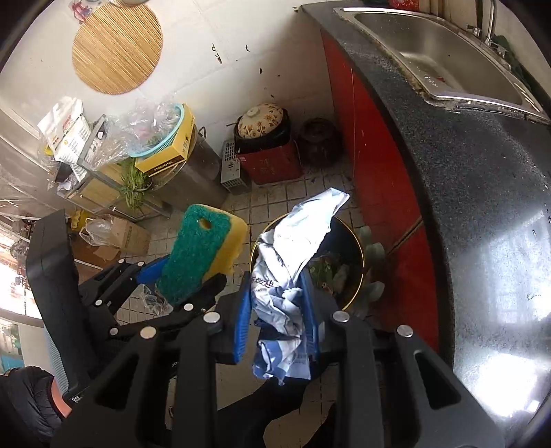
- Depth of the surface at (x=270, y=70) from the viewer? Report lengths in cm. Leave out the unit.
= 73.1
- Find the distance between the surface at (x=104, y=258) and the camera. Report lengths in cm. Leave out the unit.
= 113.0
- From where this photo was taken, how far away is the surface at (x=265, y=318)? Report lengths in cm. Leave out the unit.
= 9.8
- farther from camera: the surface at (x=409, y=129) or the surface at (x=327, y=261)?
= surface at (x=327, y=261)
